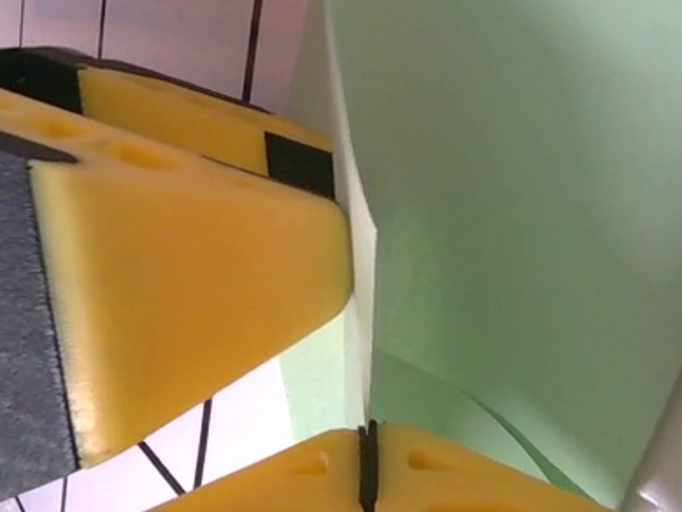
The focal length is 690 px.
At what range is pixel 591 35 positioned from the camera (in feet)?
0.311

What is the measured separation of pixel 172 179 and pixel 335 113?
0.206 ft

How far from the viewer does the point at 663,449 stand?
92 mm

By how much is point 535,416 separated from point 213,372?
0.168 ft

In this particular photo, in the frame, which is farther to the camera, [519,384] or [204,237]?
[519,384]

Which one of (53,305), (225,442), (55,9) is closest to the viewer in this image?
(53,305)

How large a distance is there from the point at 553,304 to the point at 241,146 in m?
0.061

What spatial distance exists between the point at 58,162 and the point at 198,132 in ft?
0.186

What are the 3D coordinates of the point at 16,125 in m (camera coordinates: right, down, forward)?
(-0.040, -0.016, 0.084)

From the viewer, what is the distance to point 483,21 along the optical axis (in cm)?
10.8

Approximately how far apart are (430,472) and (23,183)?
0.053 meters

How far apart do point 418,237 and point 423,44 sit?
0.034 m

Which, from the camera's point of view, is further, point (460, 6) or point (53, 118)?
point (460, 6)

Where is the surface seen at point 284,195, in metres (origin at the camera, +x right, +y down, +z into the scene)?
(-0.007, -0.008, 0.087)

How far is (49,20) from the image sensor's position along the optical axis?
27.8 cm

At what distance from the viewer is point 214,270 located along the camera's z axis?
0.267 feet

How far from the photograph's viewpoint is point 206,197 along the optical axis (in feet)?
0.259

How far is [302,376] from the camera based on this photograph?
0.155 meters

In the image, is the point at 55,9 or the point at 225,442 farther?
the point at 55,9

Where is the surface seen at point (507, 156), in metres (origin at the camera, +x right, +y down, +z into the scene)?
(0.026, -0.015, 0.106)

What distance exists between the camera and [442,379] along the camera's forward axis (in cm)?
11.9

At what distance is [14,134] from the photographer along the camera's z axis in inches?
3.13

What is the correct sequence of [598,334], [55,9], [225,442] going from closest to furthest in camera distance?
[598,334] → [225,442] → [55,9]
